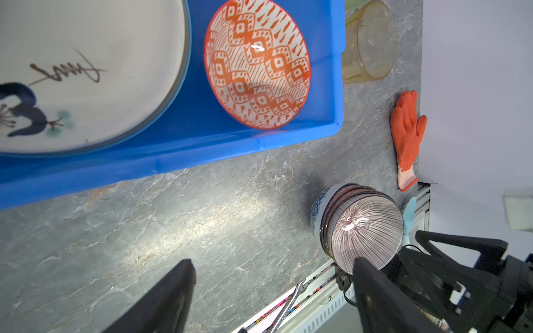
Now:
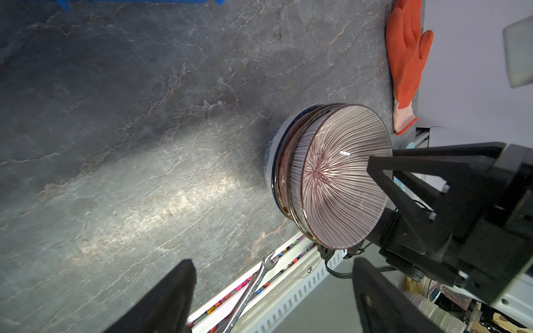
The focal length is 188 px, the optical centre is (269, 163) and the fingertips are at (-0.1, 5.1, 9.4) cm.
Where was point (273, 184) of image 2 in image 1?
[320, 230]
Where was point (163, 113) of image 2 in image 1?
[254, 184]
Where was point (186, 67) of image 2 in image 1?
[269, 158]
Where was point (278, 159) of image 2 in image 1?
[325, 214]
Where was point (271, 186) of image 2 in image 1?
[319, 231]
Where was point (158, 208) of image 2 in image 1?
[242, 241]
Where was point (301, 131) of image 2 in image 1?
[342, 199]
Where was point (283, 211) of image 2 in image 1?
[325, 249]
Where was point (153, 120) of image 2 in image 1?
[248, 188]
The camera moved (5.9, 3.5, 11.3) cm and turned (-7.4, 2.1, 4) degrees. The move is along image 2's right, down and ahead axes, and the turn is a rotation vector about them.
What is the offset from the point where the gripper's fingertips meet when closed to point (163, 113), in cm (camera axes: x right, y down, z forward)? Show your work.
Match in image 1: (254, 184)
Lens distortion: small
Without the rotation = (254, 184) rotated by (7.4, -2.1, -4) degrees = (248, 161)
Shift in x = 248 - 163 = 85 px
Pixels from centre = 248 - 269 = -21 px
Depth = (focal length × move right - pixels from centre × move ahead) / shift = (188 × 5.9 - (-21) × 11.3) / 85 = (1109.2 - (-237.3)) / 85 = 1346.5 / 85 = 15.8 cm
Right of the camera ≈ -8.9 cm
Down from the camera ≈ -3.9 cm
From the fingertips = (right, down, depth) - fingertips = (-8.9, -3.9, 15.8) - (-0.1, 5.1, 9.4) = (-8.8, -9.0, 6.4) cm
Between the fingers? no
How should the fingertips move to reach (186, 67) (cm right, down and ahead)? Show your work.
Match in image 1: (269, 158)
Lens distortion: small
Without the rotation = (269, 158) rotated by (7.4, -2.1, -4) degrees = (261, 134)
Shift in x = 261 - 186 = 75 px
Pixels from centre = 261 - 269 = -8 px
Depth = (focal length × move right - pixels from centre × move ahead) / shift = (188 × 5.9 - (-8) × 11.3) / 75 = (1109.2 - (-90.4)) / 75 = 1199.6 / 75 = 16.0 cm
Right of the camera ≈ -7.1 cm
Down from the camera ≈ -7.6 cm
From the fingertips = (right, down, depth) - fingertips = (-7.1, -7.6, 16.0) - (-0.1, 5.1, 9.4) = (-7.0, -12.7, 6.6) cm
Between the fingers? no
